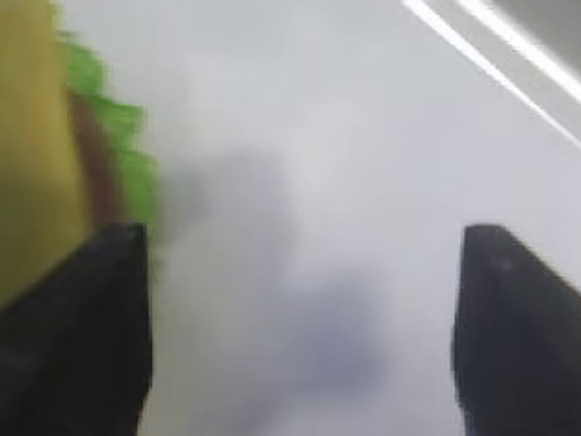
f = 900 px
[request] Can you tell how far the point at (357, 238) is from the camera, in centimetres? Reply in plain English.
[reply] From where the picture was taken, the point at (357, 238) is about 19.1 centimetres away.
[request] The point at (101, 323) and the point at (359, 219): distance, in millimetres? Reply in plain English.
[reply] Between the point at (101, 323) and the point at (359, 219), the distance is 100 millimetres.
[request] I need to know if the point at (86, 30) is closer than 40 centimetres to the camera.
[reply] yes
